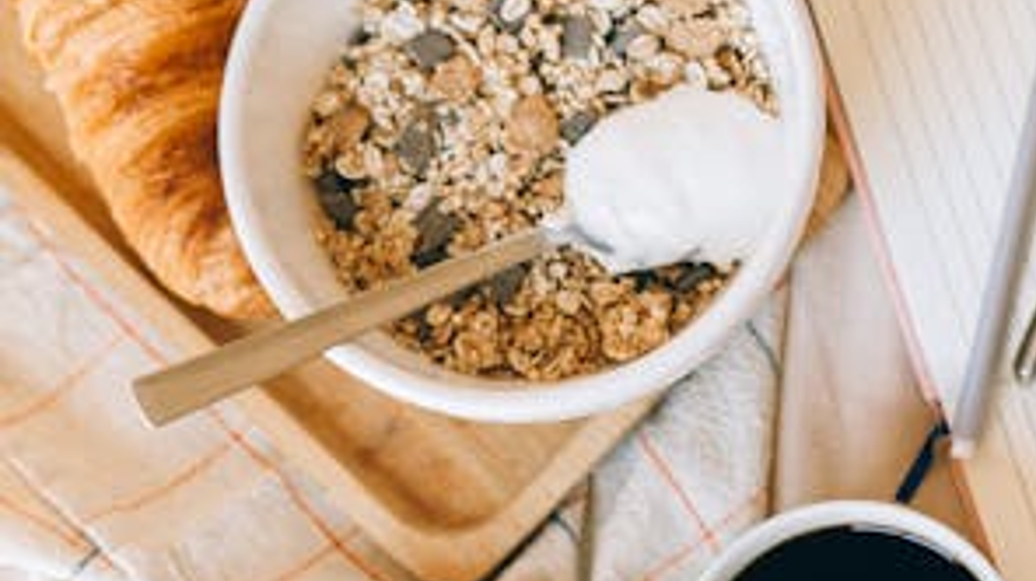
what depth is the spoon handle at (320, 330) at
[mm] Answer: 642
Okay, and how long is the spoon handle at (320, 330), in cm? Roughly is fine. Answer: 10
